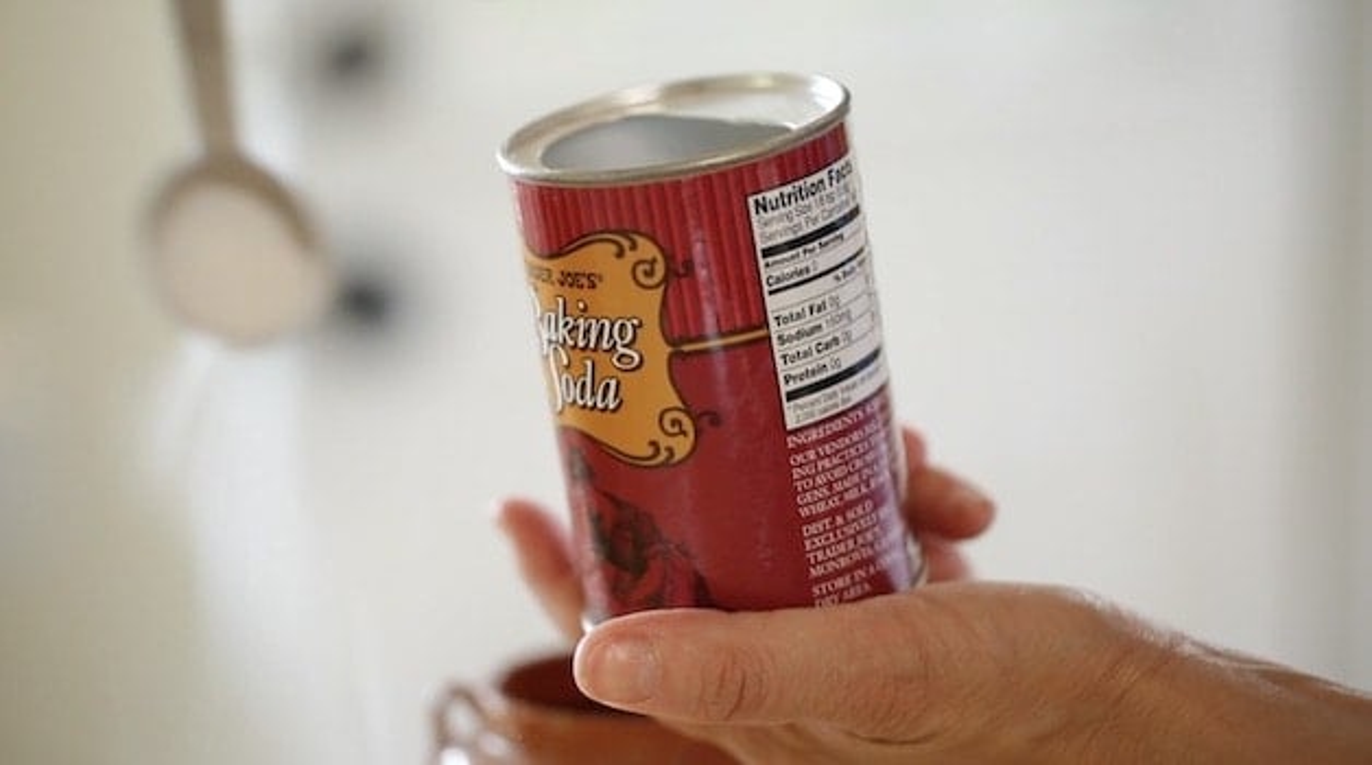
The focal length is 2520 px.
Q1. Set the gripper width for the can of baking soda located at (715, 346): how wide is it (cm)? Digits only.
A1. 6.1

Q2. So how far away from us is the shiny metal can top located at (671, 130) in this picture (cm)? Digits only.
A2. 48.6

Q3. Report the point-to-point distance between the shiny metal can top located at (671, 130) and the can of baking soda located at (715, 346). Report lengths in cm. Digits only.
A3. 5.6

